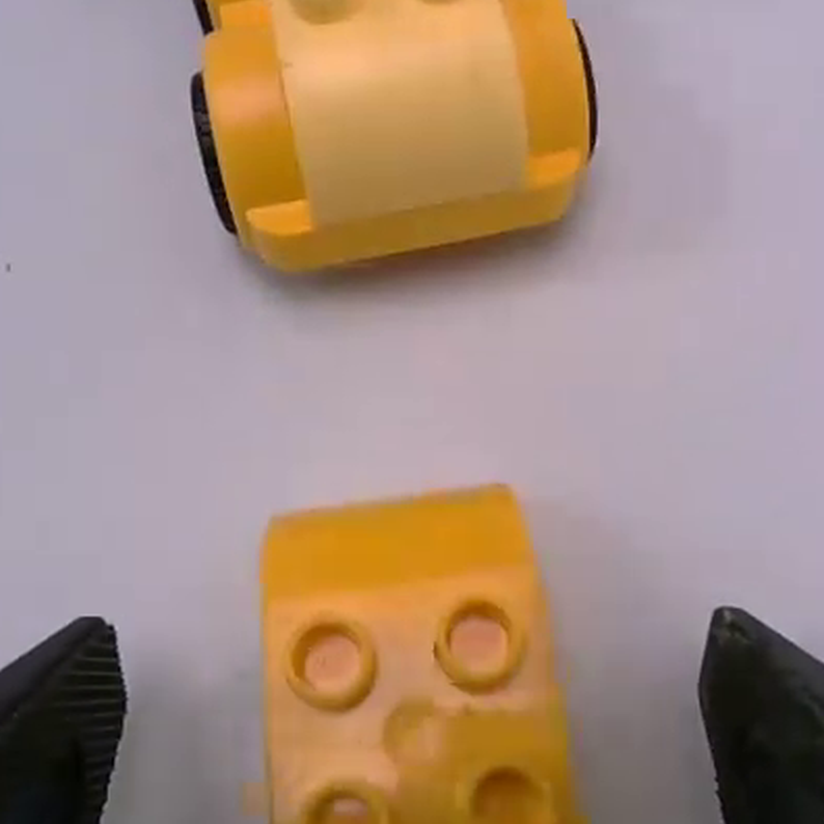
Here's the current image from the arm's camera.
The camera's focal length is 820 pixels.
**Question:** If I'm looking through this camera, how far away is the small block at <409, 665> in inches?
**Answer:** 3.3 inches.

